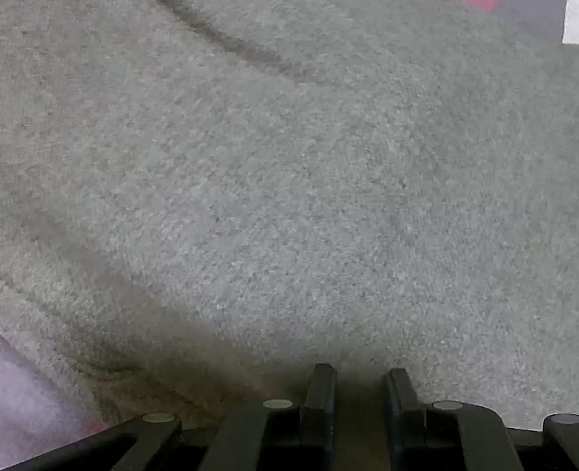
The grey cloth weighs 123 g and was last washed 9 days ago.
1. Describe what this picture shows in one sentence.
A close view of a rumpled grey cloth filling most of the frame, with black gripper fingers at the bottom and bits of a pinkish-purple surface at the corners.
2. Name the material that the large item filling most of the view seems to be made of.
Soft fabric
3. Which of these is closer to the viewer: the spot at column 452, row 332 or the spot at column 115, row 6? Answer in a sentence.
That's the spot at column 452, row 332.
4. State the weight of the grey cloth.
123 g
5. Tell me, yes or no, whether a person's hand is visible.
No
